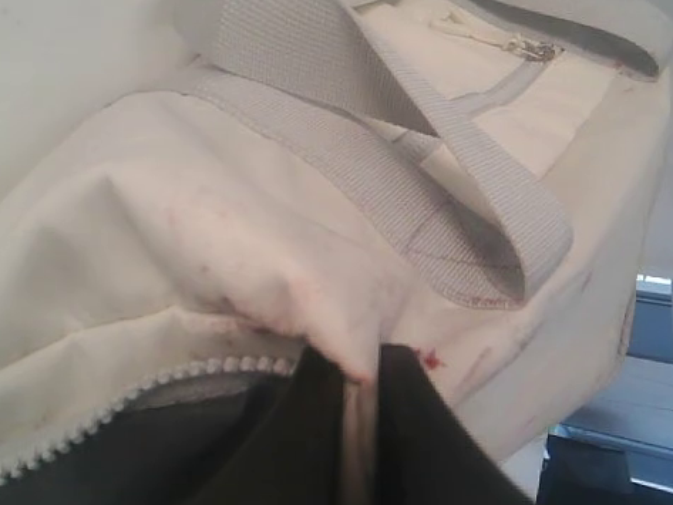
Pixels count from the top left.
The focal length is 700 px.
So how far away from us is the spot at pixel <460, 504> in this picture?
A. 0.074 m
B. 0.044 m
A. 0.074 m
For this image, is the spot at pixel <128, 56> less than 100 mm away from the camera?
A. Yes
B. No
B. No
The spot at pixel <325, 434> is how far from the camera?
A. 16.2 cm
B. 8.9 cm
B. 8.9 cm
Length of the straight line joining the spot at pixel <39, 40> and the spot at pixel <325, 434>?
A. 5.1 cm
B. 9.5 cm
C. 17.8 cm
C. 17.8 cm
